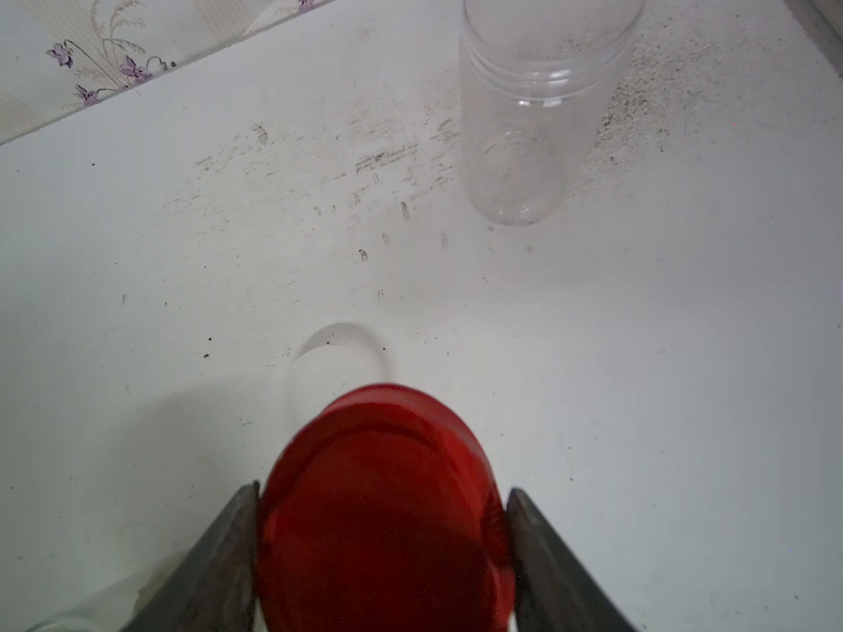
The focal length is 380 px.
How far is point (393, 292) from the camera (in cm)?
24.2
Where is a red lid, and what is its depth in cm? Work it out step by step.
Position in the image: (385, 540)
Endpoints: (259, 508), (502, 508)
Apparent span = 502 − 259 = 243 px
Actual span ≈ 5.5 cm
Distance from the camera = focal length × actual span ÷ apparent span = 380 × 5.5 ÷ 243 = 8.6 cm
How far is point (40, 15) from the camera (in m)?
0.323
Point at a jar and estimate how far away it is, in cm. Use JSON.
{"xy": [549, 17], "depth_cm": 13.4}
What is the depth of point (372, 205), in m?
0.262
